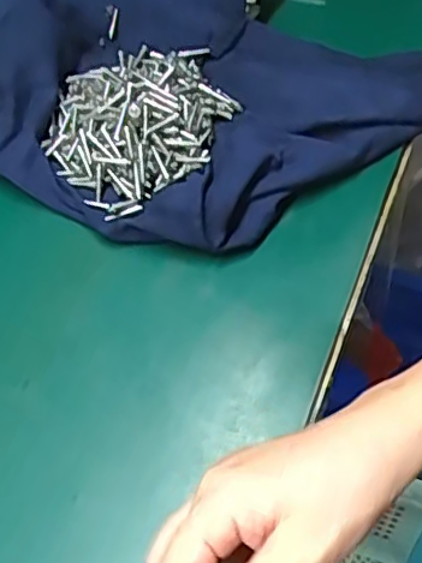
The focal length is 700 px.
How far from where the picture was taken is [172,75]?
47.5 cm

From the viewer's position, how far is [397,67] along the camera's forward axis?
0.486 metres

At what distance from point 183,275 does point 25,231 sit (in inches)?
4.37

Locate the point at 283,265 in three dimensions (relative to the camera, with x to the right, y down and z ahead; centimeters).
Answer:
(4.4, -0.9, 41.8)

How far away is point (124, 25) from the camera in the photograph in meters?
0.538

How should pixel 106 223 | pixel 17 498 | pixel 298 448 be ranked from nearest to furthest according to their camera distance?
pixel 298 448
pixel 17 498
pixel 106 223

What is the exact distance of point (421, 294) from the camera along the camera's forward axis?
67.7 centimetres

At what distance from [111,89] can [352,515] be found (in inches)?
12.69

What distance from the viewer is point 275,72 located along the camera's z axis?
1.614ft

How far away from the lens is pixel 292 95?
472 millimetres

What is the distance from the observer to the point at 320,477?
10.67 inches

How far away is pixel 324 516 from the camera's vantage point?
26.5 cm

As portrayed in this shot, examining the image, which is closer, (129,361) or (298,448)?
(298,448)

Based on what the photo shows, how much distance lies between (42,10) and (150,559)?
375mm

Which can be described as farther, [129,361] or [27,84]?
[27,84]

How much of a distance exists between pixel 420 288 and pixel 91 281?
377 mm

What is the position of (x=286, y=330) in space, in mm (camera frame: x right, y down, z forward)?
(43, 28, 396)

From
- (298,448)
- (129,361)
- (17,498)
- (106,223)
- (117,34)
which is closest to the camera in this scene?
(298,448)

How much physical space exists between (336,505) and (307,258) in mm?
185

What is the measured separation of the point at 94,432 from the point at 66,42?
0.287 meters

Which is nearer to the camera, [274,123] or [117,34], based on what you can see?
[274,123]

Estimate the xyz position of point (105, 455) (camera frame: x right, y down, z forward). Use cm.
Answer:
(-5.6, 9.2, 36.7)

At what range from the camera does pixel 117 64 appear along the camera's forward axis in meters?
0.517
